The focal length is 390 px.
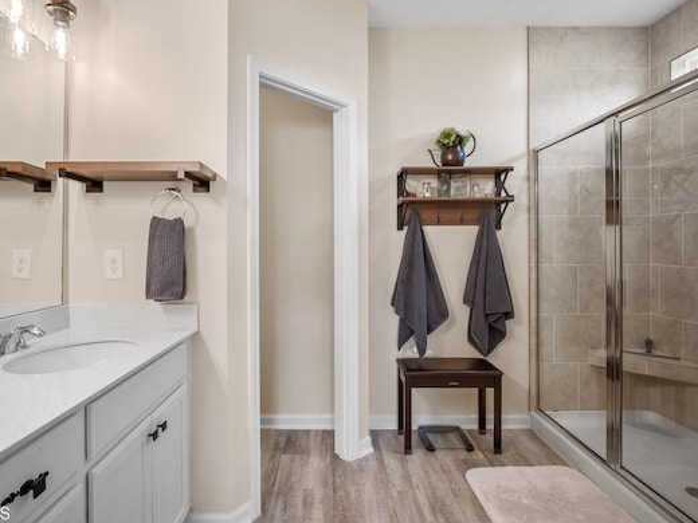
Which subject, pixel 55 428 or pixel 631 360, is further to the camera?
pixel 631 360

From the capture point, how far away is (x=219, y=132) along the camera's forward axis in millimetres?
1679

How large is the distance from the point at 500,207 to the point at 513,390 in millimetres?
1308

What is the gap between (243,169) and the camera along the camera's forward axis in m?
1.76

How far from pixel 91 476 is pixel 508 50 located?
10.8ft

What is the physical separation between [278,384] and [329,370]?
0.37 metres

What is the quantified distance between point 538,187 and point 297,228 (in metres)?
1.71

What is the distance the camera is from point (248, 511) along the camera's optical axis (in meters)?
1.79

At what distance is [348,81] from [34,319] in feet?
6.40

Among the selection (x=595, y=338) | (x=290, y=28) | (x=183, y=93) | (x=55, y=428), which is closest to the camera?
(x=55, y=428)

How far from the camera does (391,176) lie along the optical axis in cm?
278

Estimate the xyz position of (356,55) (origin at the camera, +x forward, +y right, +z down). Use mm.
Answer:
(2320, 41, -1233)

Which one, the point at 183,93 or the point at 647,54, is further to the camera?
the point at 647,54

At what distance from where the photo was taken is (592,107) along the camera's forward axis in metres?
2.81

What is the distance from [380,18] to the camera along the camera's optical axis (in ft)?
8.62

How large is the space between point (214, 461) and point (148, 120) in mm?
1528

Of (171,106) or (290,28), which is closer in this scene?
(171,106)

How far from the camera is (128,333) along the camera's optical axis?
5.32 ft

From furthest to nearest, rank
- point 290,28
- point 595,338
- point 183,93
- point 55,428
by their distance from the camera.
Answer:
point 595,338 > point 290,28 > point 183,93 > point 55,428

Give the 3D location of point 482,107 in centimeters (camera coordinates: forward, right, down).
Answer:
(281, 95, -110)

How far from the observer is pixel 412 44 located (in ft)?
9.08

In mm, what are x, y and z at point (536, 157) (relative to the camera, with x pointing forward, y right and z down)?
(2790, 1307, -732)

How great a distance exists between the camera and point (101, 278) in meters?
1.69
